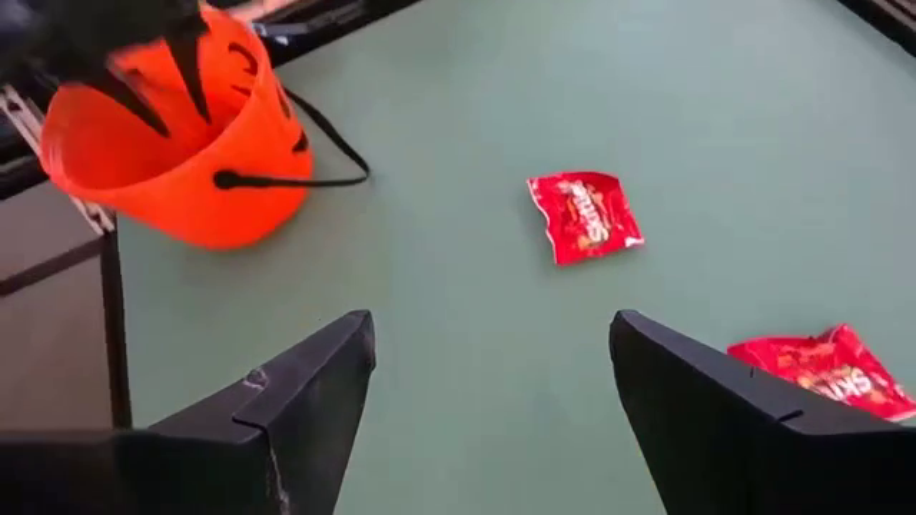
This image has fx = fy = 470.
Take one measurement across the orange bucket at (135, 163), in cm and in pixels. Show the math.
Actual span ≈ 15.2 cm
Opposite edges: (90, 201), (283, 95)
Span in pixels = √((283 - 90)² + (201 - 95)²) = 220 px
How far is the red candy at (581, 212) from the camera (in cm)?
38.9
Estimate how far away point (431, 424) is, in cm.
34.3
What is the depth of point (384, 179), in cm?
44.0
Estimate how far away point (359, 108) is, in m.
0.483
